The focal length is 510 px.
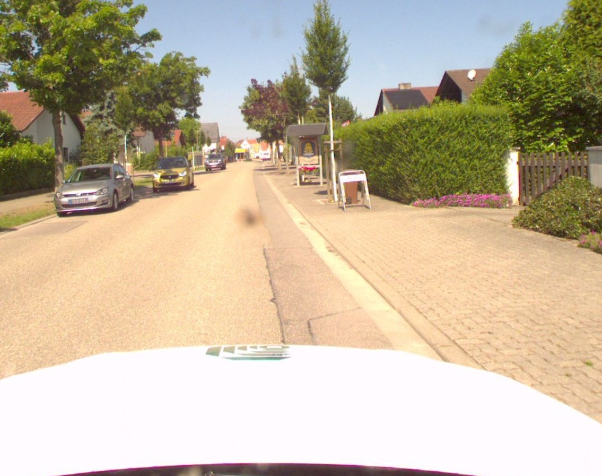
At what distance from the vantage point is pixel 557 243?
7.81 metres

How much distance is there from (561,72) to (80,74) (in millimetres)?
15521

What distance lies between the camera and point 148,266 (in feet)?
23.6

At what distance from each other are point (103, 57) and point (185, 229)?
877 centimetres

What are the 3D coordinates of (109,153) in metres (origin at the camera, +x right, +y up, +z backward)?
(-15.36, 6.58, -39.12)

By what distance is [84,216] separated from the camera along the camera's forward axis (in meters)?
13.8

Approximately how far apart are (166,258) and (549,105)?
1189 cm

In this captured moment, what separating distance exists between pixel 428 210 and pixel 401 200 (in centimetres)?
193

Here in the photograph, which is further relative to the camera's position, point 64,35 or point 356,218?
point 64,35

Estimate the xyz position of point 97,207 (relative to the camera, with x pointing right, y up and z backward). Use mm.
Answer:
(-5847, 833, -14195)

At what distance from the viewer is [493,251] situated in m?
7.61

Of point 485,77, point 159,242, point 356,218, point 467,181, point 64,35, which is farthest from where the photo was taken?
point 485,77

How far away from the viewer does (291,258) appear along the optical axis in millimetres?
7648

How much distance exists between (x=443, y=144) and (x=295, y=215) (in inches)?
160

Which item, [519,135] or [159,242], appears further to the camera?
[519,135]

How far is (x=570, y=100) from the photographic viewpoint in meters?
14.9

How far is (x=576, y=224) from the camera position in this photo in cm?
826

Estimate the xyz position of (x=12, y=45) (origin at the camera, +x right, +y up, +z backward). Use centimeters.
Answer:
(-965, 624, -1548)

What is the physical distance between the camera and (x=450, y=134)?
12980 millimetres

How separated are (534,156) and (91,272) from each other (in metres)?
12.0

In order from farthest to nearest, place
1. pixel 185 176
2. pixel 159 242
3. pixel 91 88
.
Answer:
pixel 185 176 > pixel 91 88 > pixel 159 242

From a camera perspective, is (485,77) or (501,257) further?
(485,77)

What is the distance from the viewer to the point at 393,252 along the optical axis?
774 centimetres
